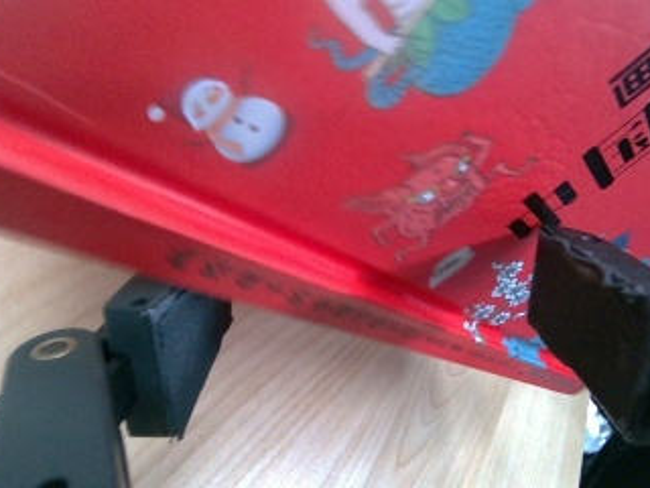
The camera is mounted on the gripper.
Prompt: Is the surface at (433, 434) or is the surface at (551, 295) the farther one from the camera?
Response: The surface at (433, 434).

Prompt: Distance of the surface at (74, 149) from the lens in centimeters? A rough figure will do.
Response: Roughly 6 centimetres.

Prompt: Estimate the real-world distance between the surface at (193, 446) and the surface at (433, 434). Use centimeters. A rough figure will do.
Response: Roughly 13 centimetres.

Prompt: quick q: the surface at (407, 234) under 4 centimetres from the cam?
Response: No.

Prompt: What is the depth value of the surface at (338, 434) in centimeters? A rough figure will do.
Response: Roughly 20 centimetres.

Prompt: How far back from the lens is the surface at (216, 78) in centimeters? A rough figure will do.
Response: Roughly 6 centimetres.

